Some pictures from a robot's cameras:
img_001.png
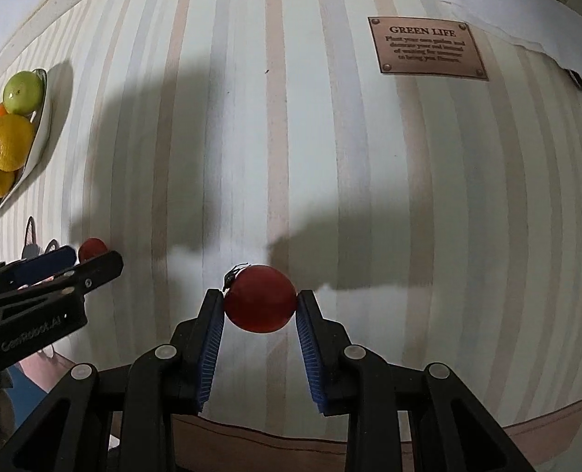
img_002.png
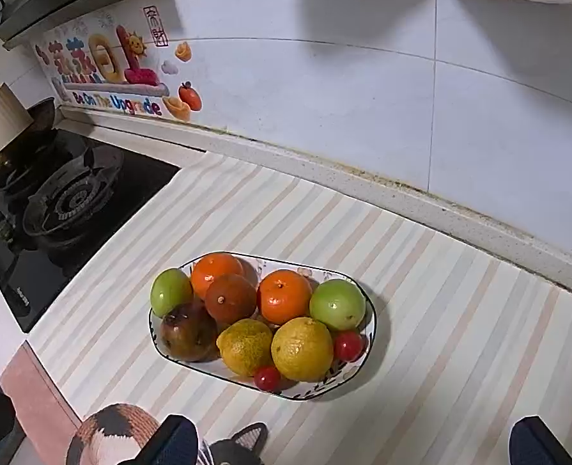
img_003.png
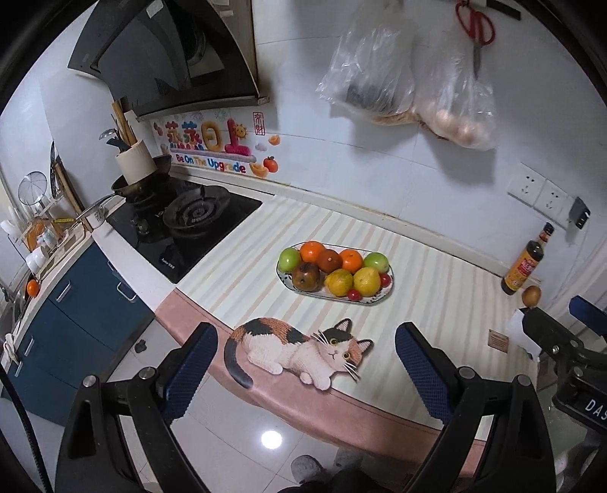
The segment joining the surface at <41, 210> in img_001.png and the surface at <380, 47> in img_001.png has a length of 13 inches.
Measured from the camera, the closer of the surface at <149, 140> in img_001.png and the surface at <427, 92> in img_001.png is the surface at <427, 92> in img_001.png.
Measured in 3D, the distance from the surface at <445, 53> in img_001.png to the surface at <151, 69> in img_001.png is 9 inches.
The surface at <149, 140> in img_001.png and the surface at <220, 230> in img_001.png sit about 4 inches from each other.
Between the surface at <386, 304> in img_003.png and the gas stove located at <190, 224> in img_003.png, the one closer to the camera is the surface at <386, 304> in img_003.png.
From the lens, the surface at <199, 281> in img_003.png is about 22 inches away.
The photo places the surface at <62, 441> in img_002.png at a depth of 16 inches.
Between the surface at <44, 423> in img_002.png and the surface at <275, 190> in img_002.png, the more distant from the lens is the surface at <275, 190> in img_002.png.
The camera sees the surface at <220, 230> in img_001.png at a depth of 7 inches.
